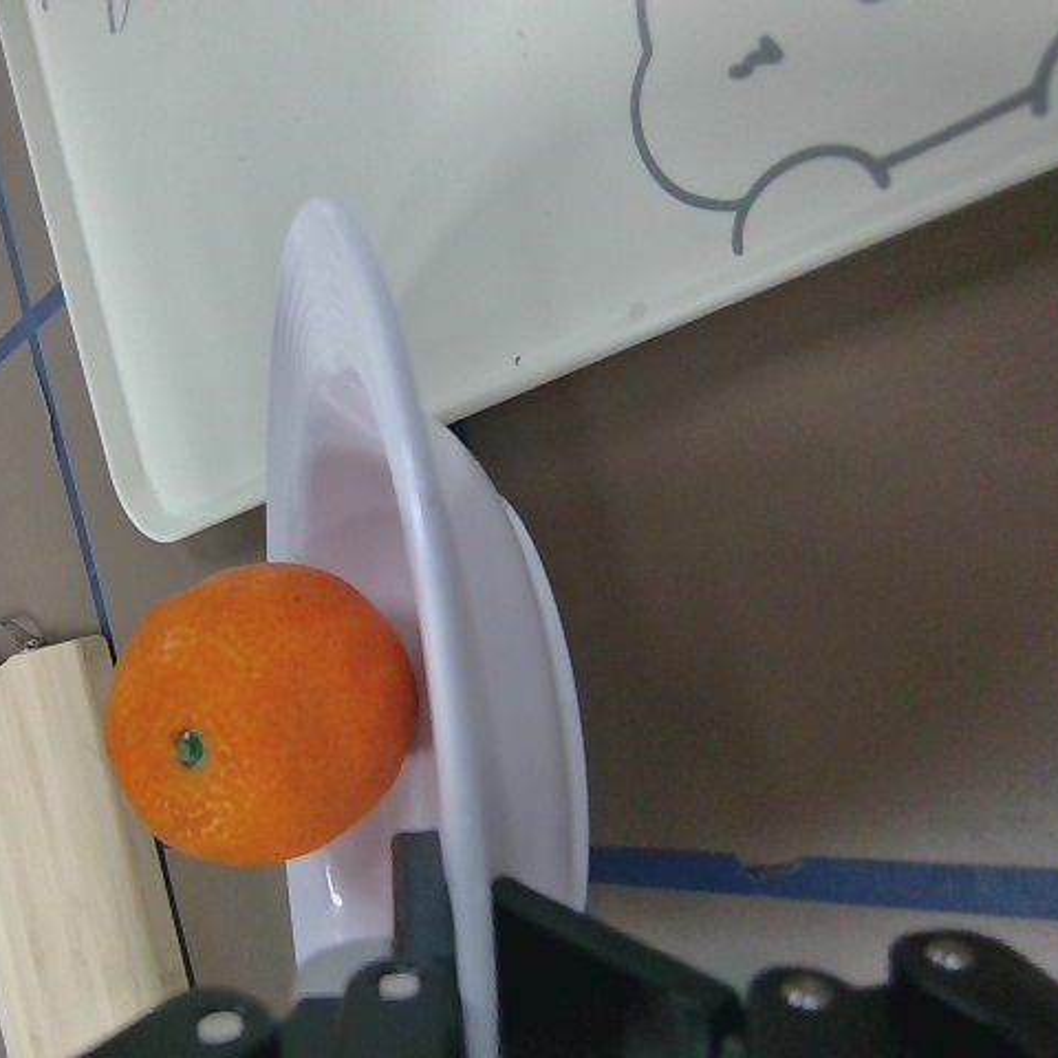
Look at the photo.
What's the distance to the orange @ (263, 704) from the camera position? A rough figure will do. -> 20 centimeters.
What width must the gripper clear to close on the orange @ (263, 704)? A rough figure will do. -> 6 centimeters.
